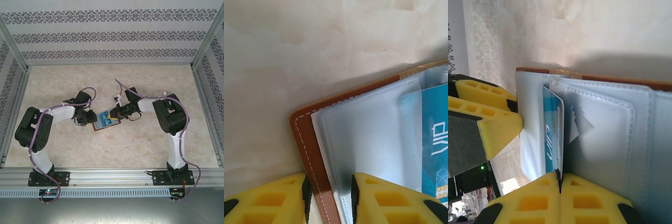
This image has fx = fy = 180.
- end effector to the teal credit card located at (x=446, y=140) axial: 0.7 inches
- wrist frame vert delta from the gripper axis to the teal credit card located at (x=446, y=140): up 0.5 inches
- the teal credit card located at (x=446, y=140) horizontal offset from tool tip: right 2.6 inches
